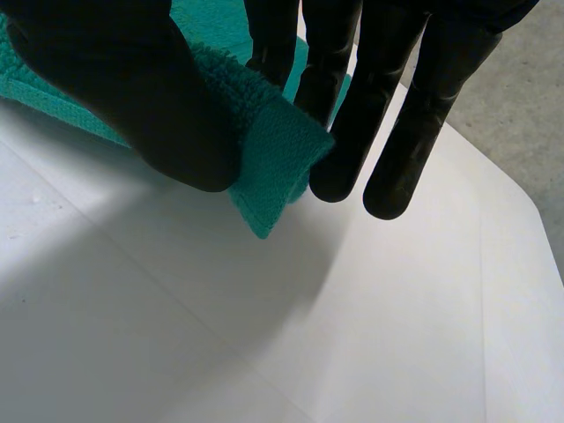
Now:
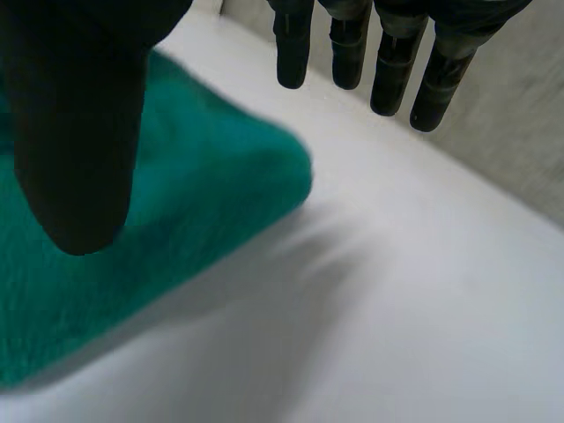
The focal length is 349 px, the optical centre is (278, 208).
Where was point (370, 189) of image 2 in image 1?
out of view
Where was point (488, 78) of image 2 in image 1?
out of view
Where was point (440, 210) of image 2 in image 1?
out of view
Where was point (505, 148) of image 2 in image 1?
out of view
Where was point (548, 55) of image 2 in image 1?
out of view
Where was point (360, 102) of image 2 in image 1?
out of view
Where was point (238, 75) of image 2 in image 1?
out of view
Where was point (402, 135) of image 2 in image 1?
out of view
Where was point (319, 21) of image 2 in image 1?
out of view
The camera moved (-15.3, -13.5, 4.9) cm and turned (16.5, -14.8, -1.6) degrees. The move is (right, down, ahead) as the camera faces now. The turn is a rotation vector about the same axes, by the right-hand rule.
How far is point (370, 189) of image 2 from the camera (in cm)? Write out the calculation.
In image 1: out of view, so can't triangulate
Depth by eye ~ 38.5 cm
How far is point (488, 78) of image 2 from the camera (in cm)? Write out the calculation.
In image 1: out of view, so can't triangulate
Depth by eye ~ 53.5 cm
